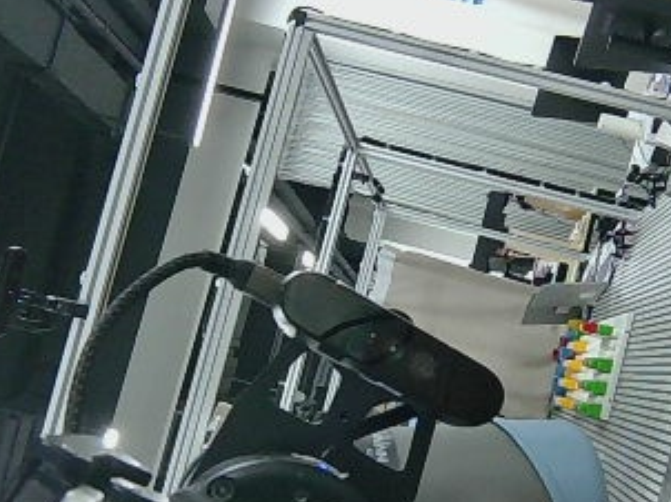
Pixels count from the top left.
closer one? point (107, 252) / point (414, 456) point (414, 456)
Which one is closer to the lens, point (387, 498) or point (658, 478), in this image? point (387, 498)
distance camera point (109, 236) 1.41 m
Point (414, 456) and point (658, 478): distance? 1.74 m
